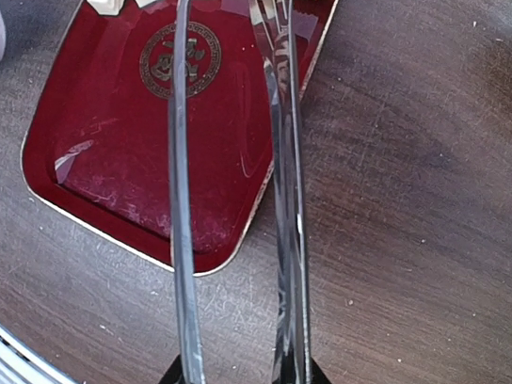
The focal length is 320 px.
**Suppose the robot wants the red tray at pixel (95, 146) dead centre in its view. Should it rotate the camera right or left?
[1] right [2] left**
[2] left

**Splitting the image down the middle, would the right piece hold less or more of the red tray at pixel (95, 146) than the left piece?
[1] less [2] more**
[1] less

